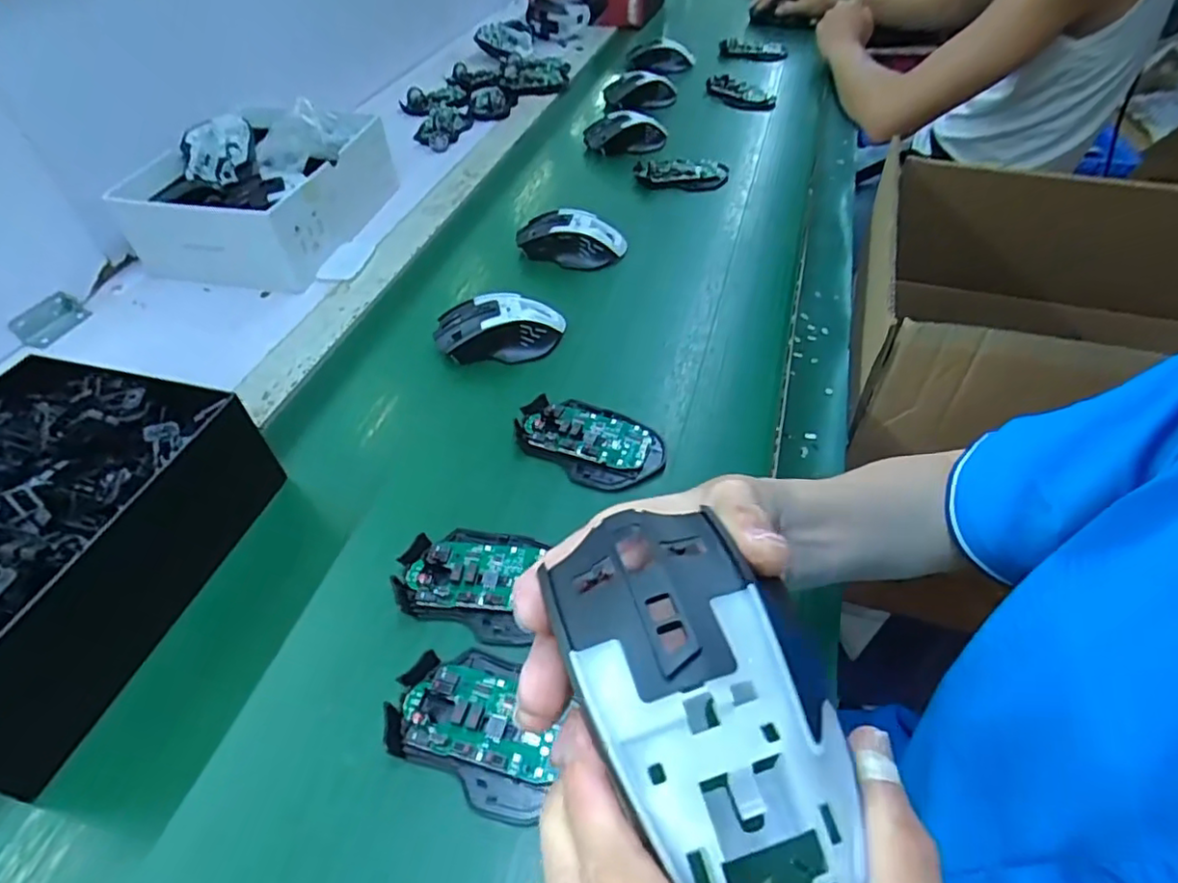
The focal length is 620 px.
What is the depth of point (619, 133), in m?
0.835
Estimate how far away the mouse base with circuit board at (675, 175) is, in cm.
77.9
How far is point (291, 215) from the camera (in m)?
0.661
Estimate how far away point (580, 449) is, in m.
0.470
